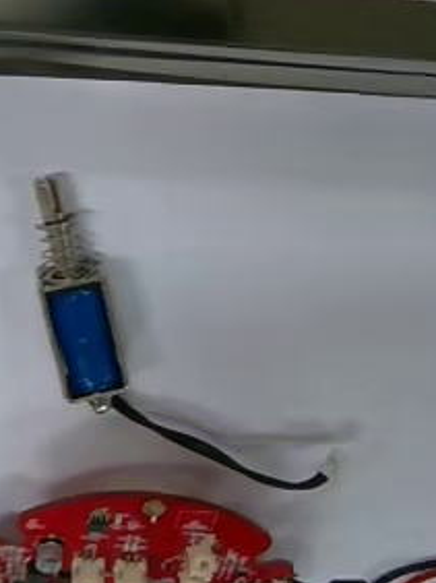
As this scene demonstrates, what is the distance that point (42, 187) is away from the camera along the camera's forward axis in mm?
175

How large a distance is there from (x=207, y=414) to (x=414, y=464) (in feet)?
0.199

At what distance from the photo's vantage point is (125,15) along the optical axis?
0.137 metres

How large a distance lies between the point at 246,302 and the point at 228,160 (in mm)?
37

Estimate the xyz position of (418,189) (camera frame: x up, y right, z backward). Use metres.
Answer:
(0.024, 0.046, -0.194)

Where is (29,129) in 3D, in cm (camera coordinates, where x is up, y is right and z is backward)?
(3.5, -4.0, -17.0)

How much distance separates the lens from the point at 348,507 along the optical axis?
0.236 metres

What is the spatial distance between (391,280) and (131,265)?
6.4cm

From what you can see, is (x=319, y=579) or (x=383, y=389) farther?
(x=319, y=579)

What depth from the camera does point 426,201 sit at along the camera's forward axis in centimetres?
19.6

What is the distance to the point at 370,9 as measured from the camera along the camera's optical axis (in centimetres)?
14.4

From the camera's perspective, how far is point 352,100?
181 mm

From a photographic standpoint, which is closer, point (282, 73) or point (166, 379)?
point (282, 73)

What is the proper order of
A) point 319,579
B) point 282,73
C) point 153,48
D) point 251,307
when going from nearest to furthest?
point 153,48 < point 282,73 < point 251,307 < point 319,579

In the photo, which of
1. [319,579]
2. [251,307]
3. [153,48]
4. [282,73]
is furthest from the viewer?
[319,579]

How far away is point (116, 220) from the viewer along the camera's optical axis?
0.602 ft

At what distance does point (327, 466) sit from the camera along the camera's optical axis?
8.97 inches

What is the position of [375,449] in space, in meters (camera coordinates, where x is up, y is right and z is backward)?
(-0.042, 0.041, -0.228)

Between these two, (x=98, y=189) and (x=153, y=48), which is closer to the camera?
(x=153, y=48)

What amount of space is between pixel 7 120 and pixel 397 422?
0.129 metres

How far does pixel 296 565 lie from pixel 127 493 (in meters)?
0.067

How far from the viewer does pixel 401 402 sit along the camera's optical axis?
22.2 cm

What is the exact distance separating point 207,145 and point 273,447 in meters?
0.086
